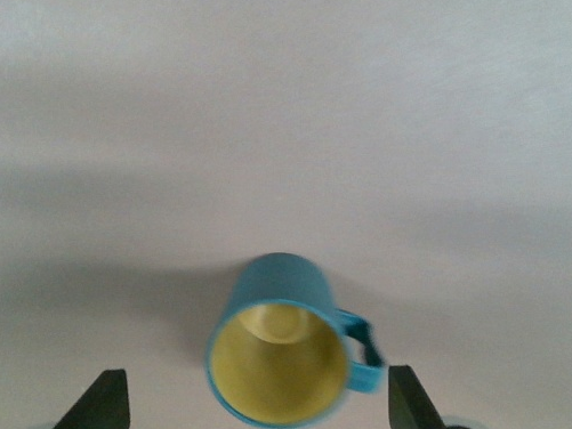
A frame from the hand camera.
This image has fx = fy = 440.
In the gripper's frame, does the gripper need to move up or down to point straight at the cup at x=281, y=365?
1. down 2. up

1.

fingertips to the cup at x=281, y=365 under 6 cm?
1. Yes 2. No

2.

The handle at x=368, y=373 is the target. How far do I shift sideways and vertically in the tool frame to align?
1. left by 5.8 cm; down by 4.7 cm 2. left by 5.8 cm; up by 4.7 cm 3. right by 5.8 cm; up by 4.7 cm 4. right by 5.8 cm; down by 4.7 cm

4.

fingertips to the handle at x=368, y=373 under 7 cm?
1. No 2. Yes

1.

